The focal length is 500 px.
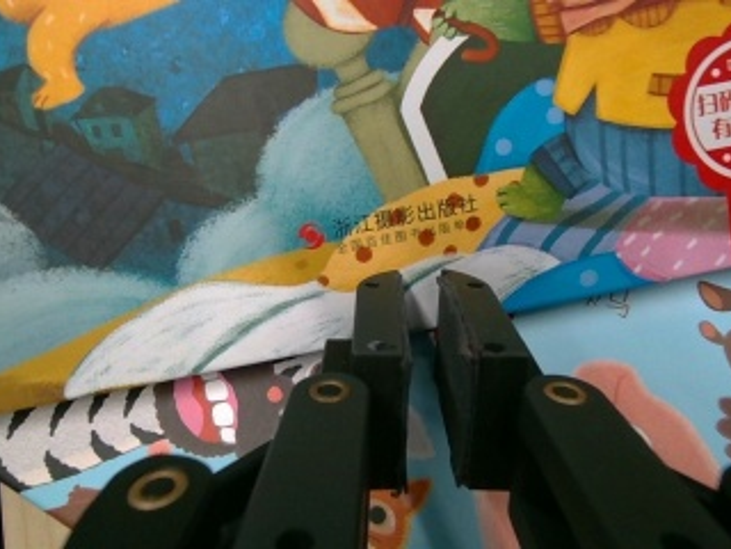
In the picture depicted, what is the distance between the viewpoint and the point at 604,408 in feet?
0.204

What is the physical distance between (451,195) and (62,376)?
0.275 feet

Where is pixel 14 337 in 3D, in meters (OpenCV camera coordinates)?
(-0.069, 0.012, 0.097)

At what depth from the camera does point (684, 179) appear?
9.8 cm

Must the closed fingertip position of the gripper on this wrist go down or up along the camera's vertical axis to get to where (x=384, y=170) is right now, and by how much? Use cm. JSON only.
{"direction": "up", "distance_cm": 3.0}

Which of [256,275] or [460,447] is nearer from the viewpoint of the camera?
[460,447]

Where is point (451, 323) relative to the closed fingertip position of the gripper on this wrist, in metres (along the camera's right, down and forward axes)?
(0.005, 0.000, -0.028)

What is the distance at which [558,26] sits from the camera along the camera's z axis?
96 mm

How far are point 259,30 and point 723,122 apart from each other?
0.093 meters

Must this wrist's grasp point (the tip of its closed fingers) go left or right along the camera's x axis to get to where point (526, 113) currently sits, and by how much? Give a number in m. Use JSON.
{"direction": "right", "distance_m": 0.022}

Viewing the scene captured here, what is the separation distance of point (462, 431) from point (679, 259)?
6.4cm

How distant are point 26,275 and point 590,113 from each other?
11.8 centimetres

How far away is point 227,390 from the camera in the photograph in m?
0.099

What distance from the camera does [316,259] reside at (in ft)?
0.334

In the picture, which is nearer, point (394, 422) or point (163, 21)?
point (394, 422)

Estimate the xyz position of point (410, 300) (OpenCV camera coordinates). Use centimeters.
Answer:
(0.9, 0.5, 9.9)

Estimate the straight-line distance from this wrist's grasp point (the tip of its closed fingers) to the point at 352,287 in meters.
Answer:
0.017

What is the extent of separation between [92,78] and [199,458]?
7.9cm

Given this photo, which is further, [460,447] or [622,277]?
[622,277]

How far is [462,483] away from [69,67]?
0.346 feet

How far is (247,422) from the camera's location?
100 mm

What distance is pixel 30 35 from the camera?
97mm

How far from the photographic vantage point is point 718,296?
0.361 feet

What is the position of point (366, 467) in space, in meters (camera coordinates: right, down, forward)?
(0.000, 0.022, 0.055)

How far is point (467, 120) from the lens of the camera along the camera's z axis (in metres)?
0.099
